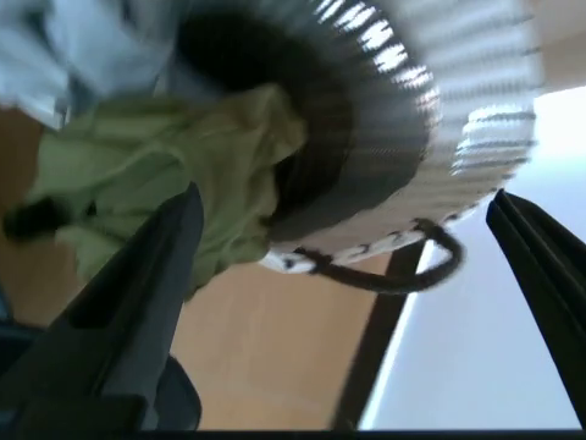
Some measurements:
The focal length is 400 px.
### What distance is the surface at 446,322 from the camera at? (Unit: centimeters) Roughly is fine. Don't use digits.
eighty-one centimetres

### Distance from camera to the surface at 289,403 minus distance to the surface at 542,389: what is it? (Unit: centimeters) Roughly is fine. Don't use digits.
twenty-six centimetres

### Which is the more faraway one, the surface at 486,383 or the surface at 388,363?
the surface at 388,363

